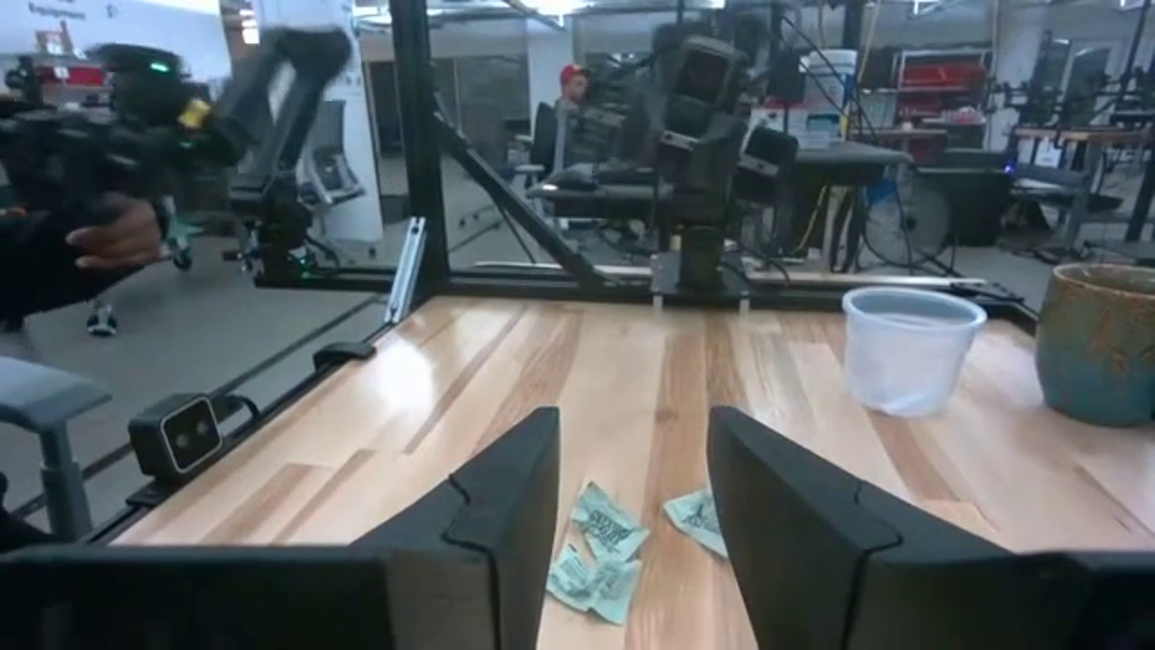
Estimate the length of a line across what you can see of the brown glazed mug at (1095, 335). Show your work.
Physical size ≈ 13.6 cm
Endpoints: (1095, 264), (1095, 423)
Size in pixels = 423 - 264 = 159 px
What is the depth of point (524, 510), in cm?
7.1
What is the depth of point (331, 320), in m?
3.207
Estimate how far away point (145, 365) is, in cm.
263.1
